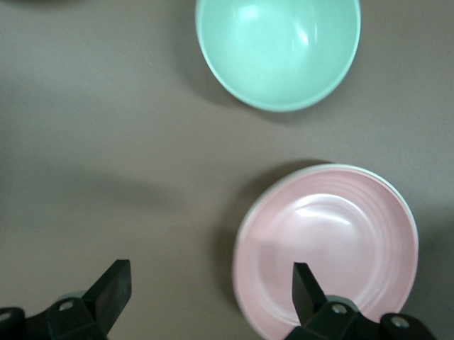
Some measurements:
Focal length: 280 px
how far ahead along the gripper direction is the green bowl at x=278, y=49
11.5cm ahead.
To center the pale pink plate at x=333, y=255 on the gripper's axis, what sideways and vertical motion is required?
Shift 12.2cm to the right and 3.7cm down.
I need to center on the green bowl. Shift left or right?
The green bowl? right.
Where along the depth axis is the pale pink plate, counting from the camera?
The depth is 29.3cm.
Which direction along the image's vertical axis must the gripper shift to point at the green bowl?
Go up to aim at the green bowl.
